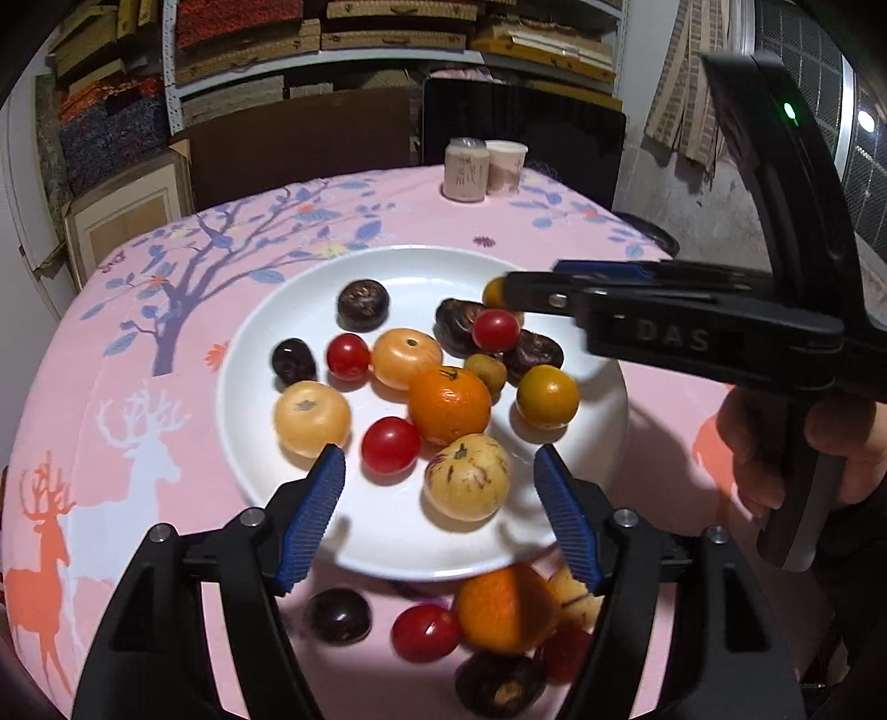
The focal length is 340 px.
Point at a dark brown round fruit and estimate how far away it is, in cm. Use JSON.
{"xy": [361, 306], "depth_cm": 24.0}
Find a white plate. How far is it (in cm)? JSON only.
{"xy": [380, 531], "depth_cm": 15.3}
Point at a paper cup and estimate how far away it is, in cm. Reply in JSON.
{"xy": [506, 156], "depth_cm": 43.2}
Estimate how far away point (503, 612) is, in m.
0.106
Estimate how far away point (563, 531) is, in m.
0.086
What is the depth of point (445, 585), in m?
0.146
